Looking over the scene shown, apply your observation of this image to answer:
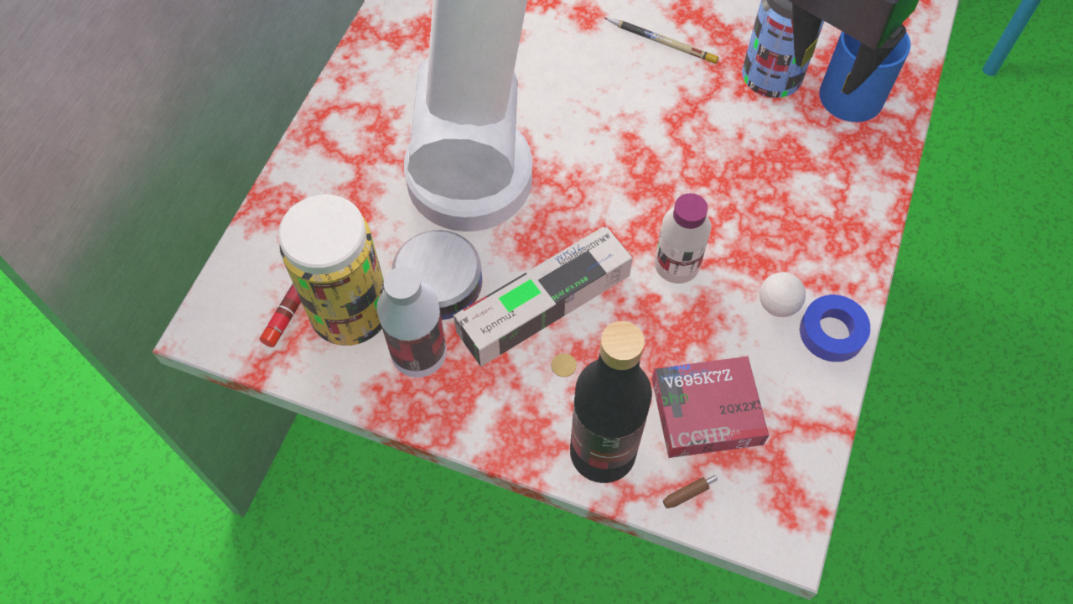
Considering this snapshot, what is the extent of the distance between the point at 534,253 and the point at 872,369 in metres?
0.852

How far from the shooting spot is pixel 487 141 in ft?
2.949

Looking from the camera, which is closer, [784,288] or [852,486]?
[784,288]

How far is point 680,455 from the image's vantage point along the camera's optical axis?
0.900 metres

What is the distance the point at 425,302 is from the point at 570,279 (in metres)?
0.159

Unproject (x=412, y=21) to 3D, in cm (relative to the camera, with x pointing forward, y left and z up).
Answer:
(114.1, 14.1, 31.8)

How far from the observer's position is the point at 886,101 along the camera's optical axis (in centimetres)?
108.9

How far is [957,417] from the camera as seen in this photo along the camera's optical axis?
159.6 centimetres

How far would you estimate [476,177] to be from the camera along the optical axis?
943 millimetres

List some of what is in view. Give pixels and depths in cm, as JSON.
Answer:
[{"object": "box", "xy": [542, 295], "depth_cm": 93.6}]

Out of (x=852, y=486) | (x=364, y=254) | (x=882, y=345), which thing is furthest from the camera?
(x=882, y=345)

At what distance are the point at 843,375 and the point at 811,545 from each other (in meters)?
0.167

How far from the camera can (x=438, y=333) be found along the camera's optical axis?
2.918 ft

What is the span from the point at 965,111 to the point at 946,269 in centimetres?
35.4

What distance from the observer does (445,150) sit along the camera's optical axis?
2.974 ft

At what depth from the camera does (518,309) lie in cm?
92.9

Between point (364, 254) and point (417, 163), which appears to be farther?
point (417, 163)

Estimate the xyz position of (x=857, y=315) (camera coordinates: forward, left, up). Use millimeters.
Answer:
(947, -302, -12)
